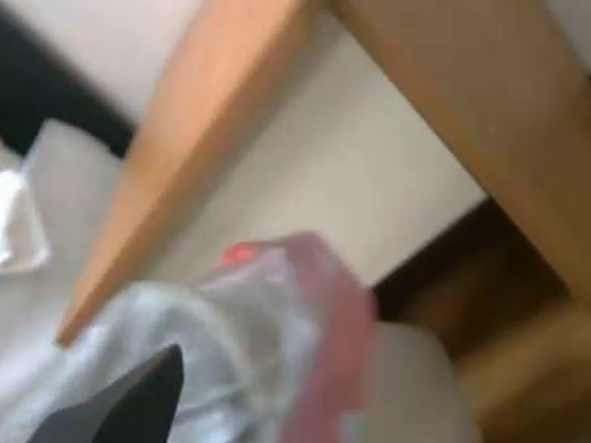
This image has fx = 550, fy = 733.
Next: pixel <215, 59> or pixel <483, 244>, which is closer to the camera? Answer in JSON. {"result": "pixel <215, 59>"}
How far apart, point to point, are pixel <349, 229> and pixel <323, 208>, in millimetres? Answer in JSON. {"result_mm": 24}
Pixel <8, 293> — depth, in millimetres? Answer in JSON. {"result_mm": 602}
